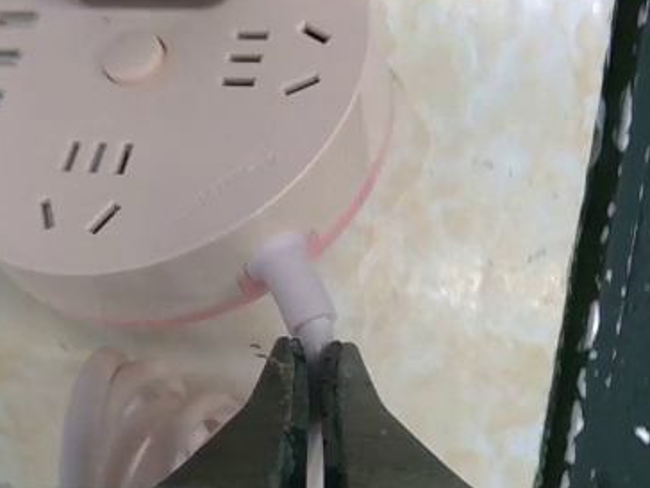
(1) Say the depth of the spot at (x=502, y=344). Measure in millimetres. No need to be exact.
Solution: 239mm
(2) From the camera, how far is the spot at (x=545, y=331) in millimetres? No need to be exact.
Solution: 239mm
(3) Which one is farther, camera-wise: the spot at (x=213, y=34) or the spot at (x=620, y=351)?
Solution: The spot at (x=620, y=351)
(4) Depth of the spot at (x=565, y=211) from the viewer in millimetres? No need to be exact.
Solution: 237mm
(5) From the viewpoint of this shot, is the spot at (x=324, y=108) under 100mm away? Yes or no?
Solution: No
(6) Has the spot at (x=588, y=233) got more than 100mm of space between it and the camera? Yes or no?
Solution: Yes
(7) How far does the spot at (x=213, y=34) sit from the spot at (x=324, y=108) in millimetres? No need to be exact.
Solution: 33mm
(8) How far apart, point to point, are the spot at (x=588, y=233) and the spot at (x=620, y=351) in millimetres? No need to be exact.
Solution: 38mm
